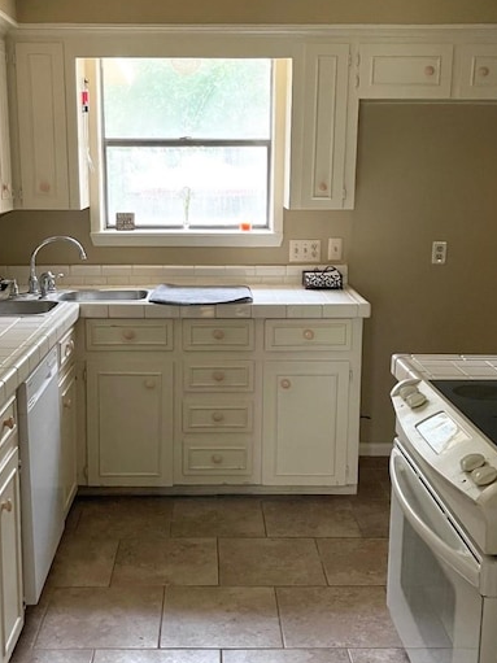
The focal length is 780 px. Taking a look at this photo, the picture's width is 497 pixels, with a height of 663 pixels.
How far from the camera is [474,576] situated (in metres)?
1.64

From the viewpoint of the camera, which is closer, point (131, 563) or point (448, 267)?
point (131, 563)

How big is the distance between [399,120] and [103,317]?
1.79 m

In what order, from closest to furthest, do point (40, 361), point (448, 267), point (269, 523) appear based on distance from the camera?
point (40, 361), point (269, 523), point (448, 267)

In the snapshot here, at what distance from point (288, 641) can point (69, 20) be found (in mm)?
2899

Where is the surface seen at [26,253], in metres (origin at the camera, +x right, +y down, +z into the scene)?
(-1.15, -0.40, 4.00)

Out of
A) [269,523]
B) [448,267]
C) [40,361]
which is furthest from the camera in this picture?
[448,267]

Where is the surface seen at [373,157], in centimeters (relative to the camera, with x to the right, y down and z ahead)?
(63, -88, 396)

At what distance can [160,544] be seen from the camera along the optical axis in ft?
10.7

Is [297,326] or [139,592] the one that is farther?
[297,326]

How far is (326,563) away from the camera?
10.3 feet

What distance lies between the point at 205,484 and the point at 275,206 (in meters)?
1.47

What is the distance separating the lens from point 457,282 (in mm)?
4117

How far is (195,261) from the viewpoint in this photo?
4.06 m

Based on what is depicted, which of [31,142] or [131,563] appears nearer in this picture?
[131,563]

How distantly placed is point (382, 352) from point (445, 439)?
7.52 ft

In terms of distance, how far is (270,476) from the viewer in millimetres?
3712

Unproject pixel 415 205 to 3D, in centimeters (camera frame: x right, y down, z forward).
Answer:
(86, -65, 403)

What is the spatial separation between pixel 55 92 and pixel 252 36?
38.8 inches

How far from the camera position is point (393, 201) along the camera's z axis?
4014 millimetres

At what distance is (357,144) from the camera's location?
12.8 feet

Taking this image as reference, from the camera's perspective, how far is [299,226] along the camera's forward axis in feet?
13.3

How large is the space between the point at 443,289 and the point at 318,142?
1.03 metres
